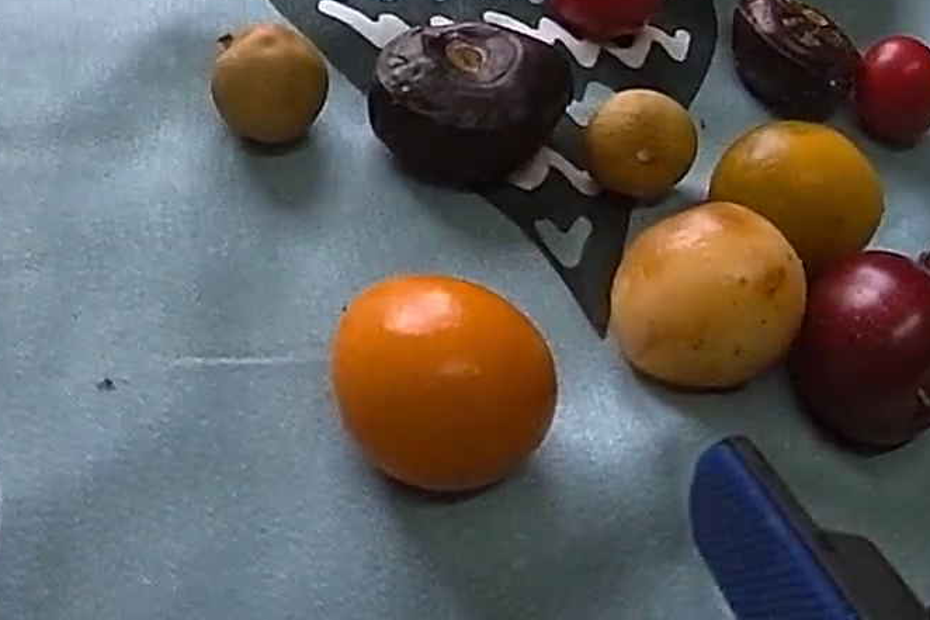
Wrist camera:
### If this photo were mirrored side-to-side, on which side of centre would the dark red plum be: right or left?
left

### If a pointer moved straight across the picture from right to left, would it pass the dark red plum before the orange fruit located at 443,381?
yes

